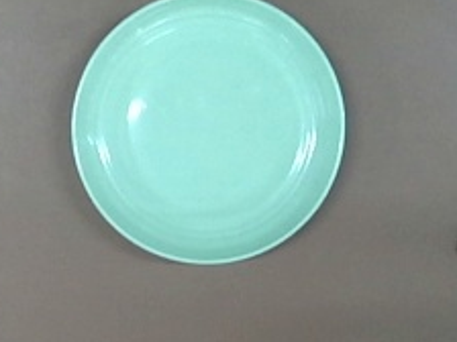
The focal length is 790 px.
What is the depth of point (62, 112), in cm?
60.8
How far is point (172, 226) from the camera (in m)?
0.60
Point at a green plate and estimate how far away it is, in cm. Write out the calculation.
Pixel: (207, 104)
Edge pixels: (112, 223), (305, 31)
Span in pixels = sqrt((305 - 112)**2 + (223 - 31)**2) = 272 px
True span ~ 19.9 cm
Depth = focal length * true span / span in pixels = 790 * 19.9 / 272 = 57.8 cm
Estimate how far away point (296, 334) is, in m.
0.62
